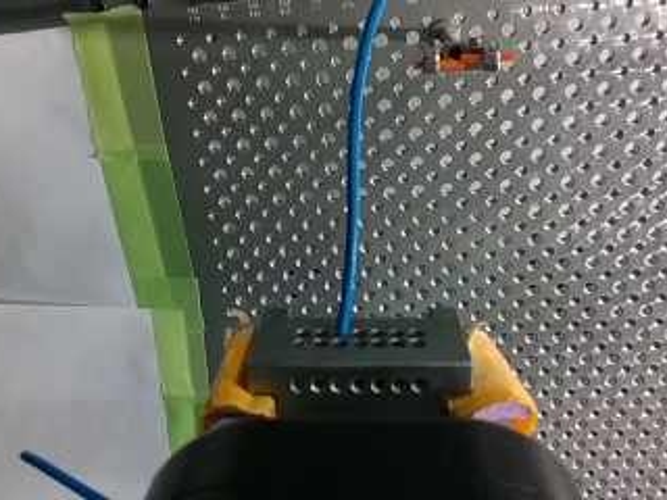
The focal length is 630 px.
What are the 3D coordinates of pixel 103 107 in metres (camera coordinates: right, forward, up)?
(-0.159, 0.442, 0.098)

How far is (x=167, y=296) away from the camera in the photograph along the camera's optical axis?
49.2 cm

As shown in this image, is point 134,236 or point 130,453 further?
point 130,453

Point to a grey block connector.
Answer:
[359, 361]

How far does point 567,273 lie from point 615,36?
161mm

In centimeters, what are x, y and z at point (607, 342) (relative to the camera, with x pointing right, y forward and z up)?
(20.7, 46.8, -7.0)

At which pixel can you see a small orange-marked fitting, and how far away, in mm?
[467, 61], 257 mm

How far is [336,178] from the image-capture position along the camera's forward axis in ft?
1.454

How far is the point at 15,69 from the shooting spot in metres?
0.440

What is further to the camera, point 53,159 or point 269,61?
point 53,159

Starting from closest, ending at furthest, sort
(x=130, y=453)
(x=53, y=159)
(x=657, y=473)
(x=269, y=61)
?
(x=269, y=61) < (x=53, y=159) < (x=657, y=473) < (x=130, y=453)

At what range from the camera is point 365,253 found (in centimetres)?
46.3

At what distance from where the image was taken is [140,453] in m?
0.559

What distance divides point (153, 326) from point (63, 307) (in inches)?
2.89

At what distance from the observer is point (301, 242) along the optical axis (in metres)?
0.464

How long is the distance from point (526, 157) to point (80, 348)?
1.256 feet

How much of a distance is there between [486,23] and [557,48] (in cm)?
4.8

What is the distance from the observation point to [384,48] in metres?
0.407

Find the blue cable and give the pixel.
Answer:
[353, 188]

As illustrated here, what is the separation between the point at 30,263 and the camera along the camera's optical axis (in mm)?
498
